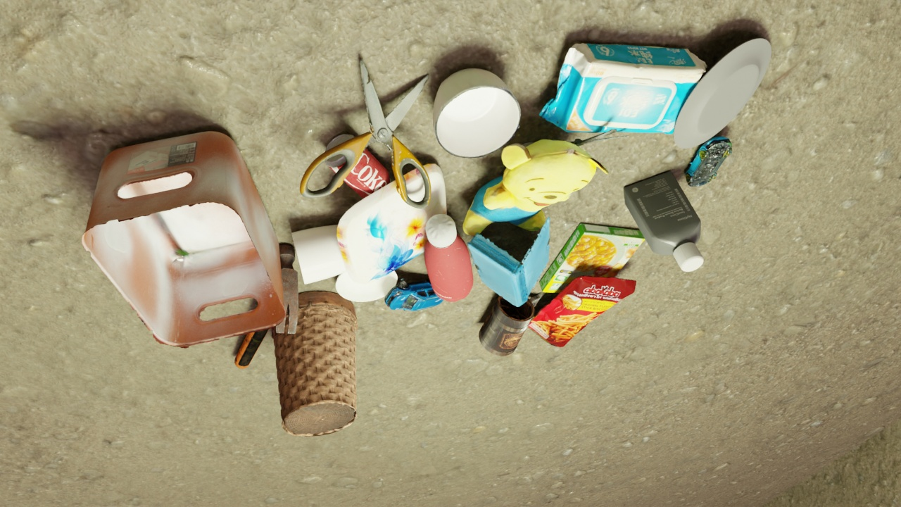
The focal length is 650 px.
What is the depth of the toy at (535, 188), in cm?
93.9
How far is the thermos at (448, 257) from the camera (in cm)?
101.9
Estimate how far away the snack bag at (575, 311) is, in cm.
125.4
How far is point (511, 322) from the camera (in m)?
1.220
